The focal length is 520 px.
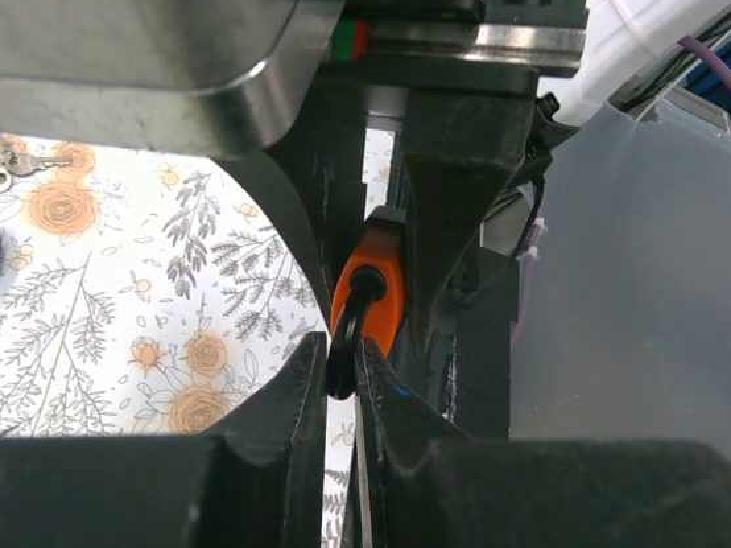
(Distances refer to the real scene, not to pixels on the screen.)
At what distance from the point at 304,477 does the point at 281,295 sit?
0.314 meters

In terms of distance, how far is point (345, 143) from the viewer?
148mm

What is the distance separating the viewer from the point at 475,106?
9.2 cm

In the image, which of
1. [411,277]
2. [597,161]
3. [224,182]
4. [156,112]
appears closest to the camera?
[156,112]

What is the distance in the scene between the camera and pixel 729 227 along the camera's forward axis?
2.210ft

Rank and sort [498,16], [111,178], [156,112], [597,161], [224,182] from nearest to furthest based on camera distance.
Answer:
[156,112] → [498,16] → [111,178] → [224,182] → [597,161]

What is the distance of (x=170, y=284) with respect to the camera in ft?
1.161

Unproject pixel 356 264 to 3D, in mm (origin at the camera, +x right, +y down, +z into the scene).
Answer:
(-3, -3, 151)

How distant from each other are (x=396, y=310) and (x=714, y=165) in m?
0.750

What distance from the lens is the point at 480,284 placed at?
1.504 feet

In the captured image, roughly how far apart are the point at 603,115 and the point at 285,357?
52.3 cm

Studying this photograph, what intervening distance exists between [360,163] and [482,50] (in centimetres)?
8.1

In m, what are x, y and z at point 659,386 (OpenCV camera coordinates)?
(0.288, 0.110, 0.512)

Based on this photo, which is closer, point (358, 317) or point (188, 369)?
point (358, 317)

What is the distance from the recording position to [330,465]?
35.0cm

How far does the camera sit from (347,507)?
34.5 centimetres

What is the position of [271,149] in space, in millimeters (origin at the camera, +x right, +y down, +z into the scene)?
(-20, -27, 111)

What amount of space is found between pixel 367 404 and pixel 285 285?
29.9cm

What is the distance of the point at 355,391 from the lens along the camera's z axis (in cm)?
12.6

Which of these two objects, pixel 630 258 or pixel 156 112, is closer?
pixel 156 112

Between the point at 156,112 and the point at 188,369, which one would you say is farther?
the point at 188,369

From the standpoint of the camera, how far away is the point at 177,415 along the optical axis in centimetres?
32.3

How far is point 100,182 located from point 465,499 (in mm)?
389
